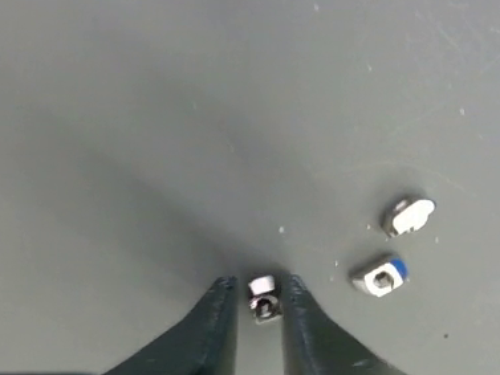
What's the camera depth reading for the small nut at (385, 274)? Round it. 15 cm.
